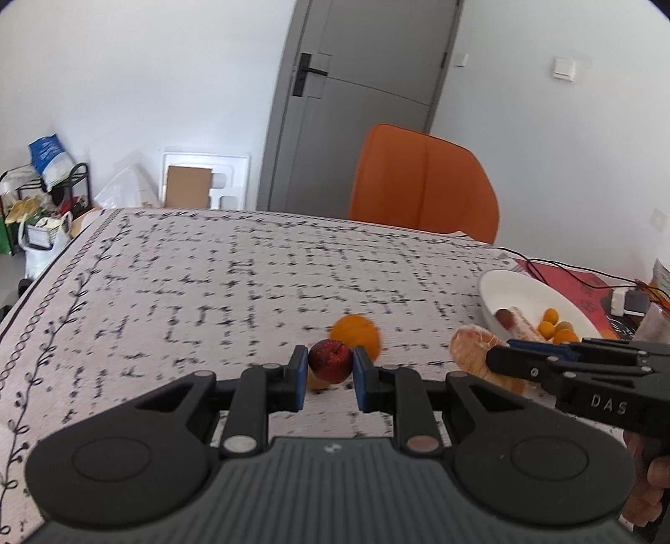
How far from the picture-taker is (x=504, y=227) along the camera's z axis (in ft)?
3.643

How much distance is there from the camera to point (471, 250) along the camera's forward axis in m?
0.503

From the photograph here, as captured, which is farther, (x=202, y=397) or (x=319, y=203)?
(x=319, y=203)

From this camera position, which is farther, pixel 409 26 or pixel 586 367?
pixel 409 26

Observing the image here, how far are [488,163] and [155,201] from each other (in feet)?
5.166

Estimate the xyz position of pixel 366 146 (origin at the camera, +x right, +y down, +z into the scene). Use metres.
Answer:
(0.078, -0.306, 0.669)

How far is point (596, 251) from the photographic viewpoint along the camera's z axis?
2.291ft

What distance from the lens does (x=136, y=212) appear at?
1.211 feet

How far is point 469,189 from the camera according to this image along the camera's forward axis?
2.622 feet

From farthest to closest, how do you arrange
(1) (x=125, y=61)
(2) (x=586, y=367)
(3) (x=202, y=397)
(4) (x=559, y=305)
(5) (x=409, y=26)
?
(5) (x=409, y=26)
(1) (x=125, y=61)
(4) (x=559, y=305)
(2) (x=586, y=367)
(3) (x=202, y=397)

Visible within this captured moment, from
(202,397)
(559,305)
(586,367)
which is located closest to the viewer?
(202,397)

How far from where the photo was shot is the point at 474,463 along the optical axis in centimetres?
5.0

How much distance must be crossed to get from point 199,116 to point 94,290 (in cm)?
142.1

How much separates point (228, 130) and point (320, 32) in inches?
27.24

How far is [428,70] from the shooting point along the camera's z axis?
1.386 m

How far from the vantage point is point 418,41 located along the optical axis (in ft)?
4.174

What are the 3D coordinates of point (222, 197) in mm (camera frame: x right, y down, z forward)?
(-579, -433, 1536)

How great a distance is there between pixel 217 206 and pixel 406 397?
1.651 metres

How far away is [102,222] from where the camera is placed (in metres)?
0.329

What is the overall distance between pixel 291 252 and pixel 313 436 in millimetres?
225

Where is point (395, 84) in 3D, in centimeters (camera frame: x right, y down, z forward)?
(33.9, -104.1, 140.5)

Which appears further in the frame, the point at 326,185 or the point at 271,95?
the point at 326,185

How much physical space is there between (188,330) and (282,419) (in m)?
0.102
